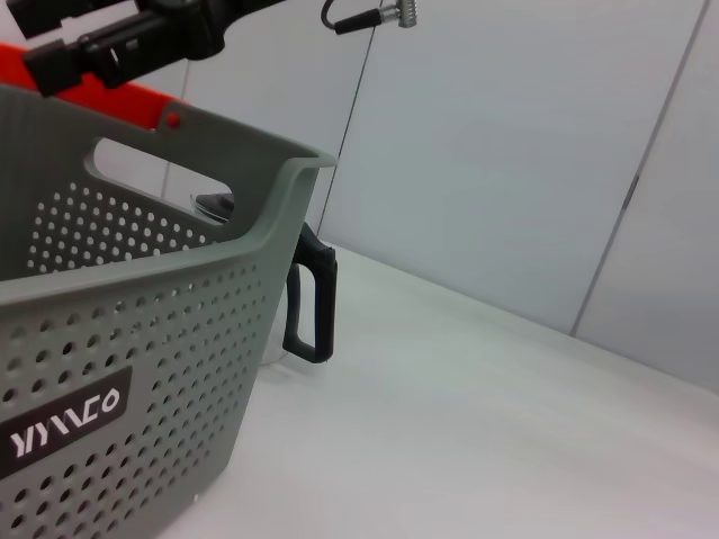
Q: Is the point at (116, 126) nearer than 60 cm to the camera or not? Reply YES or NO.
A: YES
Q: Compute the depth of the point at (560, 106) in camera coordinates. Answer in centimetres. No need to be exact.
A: Around 88 cm.
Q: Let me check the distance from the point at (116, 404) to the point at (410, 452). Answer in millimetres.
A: ~281 mm
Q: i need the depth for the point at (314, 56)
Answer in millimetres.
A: It's about 829 mm away.
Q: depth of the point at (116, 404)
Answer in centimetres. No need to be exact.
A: The point at (116, 404) sits about 25 cm away.
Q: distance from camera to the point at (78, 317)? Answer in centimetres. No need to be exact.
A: Its depth is about 22 cm.
